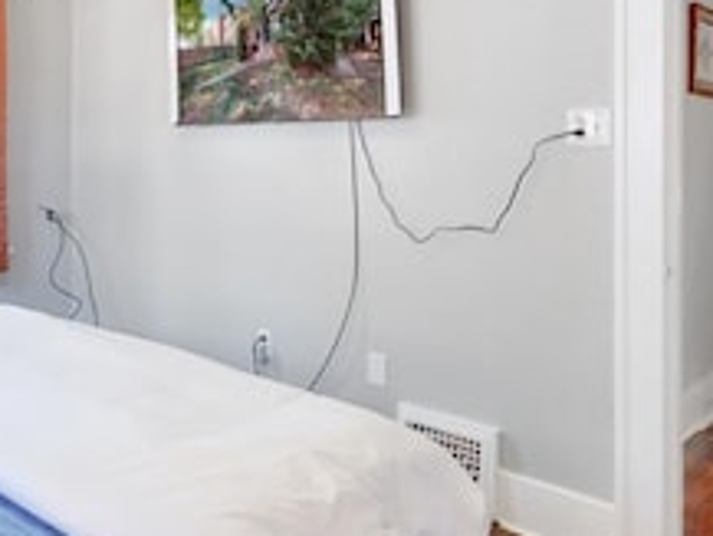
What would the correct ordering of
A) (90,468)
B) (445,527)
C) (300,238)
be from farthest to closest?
(300,238), (445,527), (90,468)

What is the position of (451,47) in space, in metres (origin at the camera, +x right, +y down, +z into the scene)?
(0.30, -0.77, 2.86)

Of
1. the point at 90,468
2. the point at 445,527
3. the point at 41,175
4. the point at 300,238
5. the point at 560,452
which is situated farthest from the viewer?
the point at 41,175

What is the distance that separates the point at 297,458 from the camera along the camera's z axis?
1665mm

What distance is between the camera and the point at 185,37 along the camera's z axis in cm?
349

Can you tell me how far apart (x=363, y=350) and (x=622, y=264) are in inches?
40.1

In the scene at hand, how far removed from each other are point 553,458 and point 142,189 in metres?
2.13

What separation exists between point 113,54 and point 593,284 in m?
2.49

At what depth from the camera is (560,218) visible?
8.95 ft

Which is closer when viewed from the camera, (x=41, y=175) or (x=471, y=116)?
(x=471, y=116)

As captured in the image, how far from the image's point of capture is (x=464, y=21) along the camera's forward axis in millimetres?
2819

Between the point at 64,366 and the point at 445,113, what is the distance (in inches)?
61.0

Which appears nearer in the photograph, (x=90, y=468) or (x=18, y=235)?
(x=90, y=468)

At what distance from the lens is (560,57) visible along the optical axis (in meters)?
2.66

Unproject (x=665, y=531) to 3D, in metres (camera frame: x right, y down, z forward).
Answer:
(0.81, 0.71, 2.70)

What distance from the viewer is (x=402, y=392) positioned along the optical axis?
3.17 meters

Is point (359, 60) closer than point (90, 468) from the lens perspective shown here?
No

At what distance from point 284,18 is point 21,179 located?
5.60 ft

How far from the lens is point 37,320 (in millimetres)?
2600

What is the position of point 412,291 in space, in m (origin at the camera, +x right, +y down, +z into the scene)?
(0.16, 0.06, 3.09)

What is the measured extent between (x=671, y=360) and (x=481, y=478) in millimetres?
716

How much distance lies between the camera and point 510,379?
9.57ft

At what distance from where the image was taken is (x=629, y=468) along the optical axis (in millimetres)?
2700
